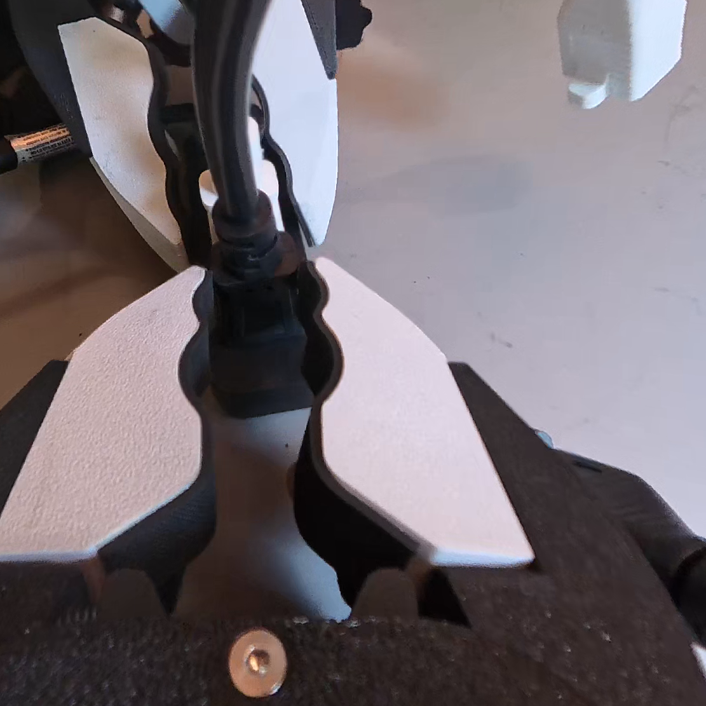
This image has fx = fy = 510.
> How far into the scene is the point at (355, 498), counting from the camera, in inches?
Depth: 2.8 in.
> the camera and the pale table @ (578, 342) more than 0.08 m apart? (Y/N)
Y
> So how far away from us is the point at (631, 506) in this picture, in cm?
13.0 cm, roughly.
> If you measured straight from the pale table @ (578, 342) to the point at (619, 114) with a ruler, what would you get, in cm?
roughly 11.9 cm
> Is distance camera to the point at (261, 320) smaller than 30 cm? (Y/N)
Y
